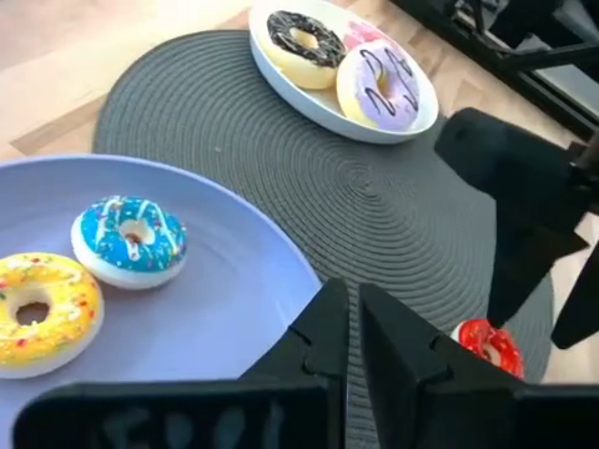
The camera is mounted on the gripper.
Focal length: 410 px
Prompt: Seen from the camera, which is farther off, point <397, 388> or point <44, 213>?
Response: point <44, 213>

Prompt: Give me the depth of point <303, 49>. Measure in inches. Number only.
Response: 13.2

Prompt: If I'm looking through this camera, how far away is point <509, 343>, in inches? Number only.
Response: 9.7

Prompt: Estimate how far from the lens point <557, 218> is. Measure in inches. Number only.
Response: 7.6

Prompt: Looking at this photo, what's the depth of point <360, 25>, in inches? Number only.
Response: 15.5

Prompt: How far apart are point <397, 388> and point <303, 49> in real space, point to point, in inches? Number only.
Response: 12.4

